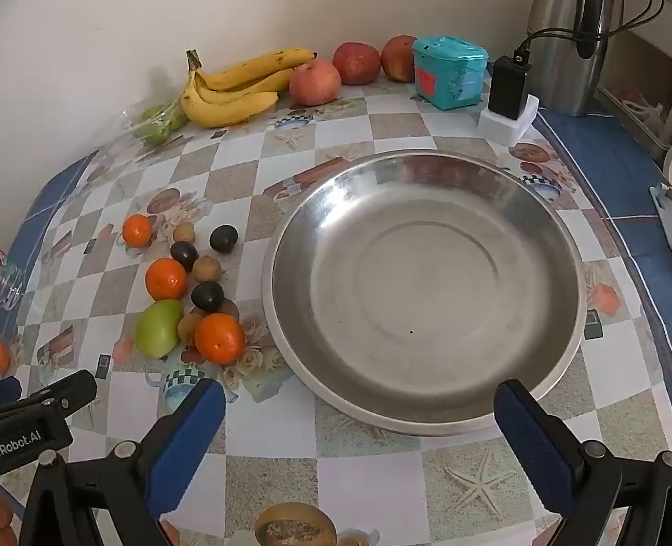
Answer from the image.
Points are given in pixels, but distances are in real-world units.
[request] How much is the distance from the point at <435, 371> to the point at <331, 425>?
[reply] 7.8 centimeters
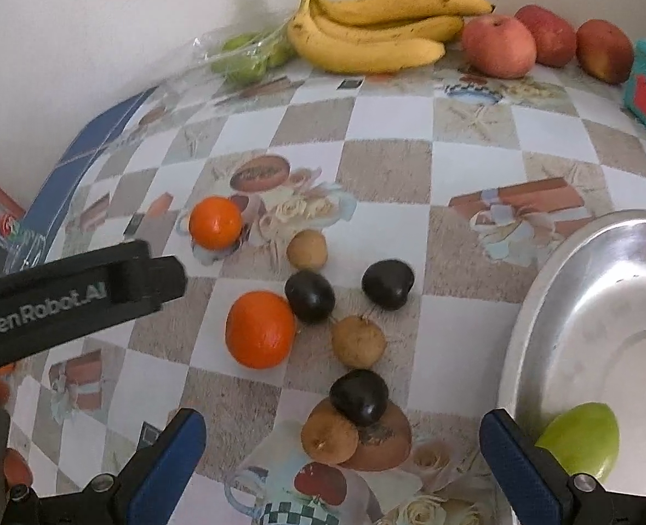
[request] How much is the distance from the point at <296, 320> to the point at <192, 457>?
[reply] 10.6 centimeters
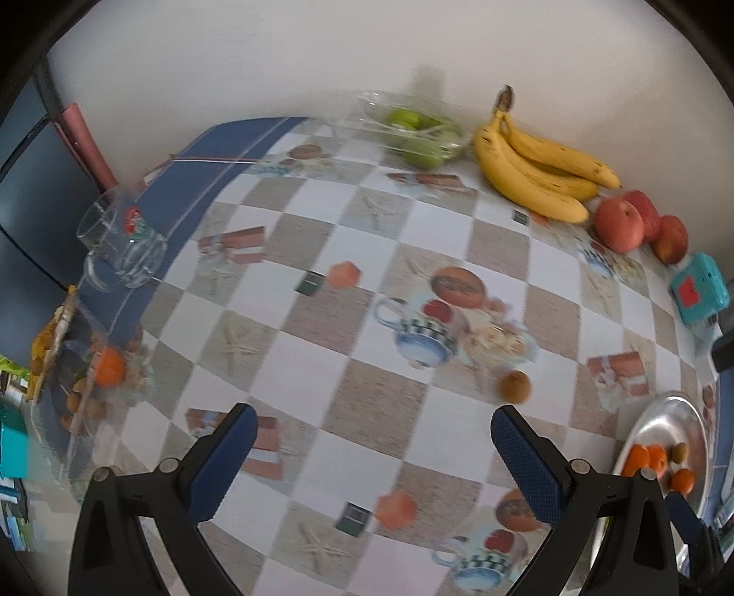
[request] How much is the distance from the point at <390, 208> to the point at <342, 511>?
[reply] 28.5 centimeters
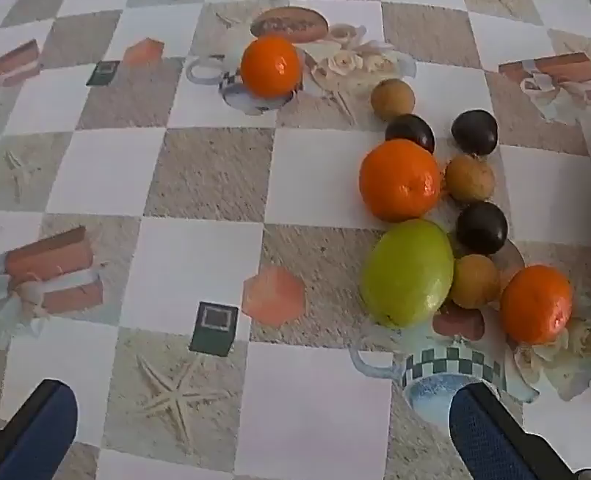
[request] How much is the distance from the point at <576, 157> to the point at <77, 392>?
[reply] 31.4 centimeters
